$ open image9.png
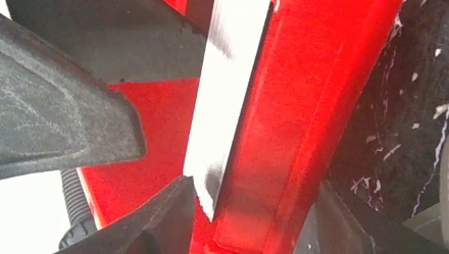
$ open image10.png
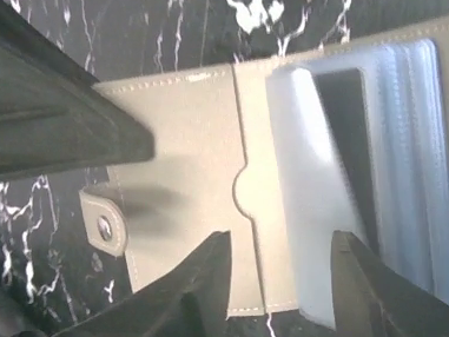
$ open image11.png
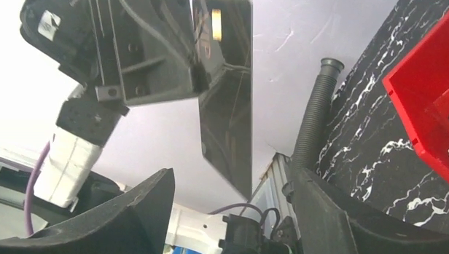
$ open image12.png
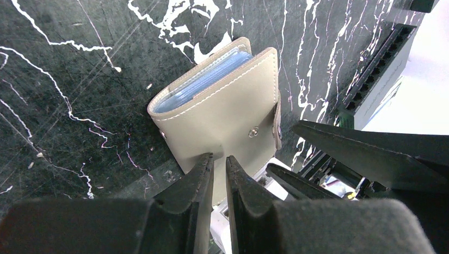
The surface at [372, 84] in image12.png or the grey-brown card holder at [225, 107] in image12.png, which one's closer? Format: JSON {"result": "grey-brown card holder at [225, 107] in image12.png"}
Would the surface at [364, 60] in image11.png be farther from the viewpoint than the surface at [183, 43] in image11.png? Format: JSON {"result": true}
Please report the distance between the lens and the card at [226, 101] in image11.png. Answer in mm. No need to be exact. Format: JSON {"result_mm": 172}
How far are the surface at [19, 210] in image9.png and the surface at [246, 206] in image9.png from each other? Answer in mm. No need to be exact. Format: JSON {"result_mm": 642}
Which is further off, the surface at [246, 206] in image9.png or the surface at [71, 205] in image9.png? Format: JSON {"result": "surface at [71, 205] in image9.png"}
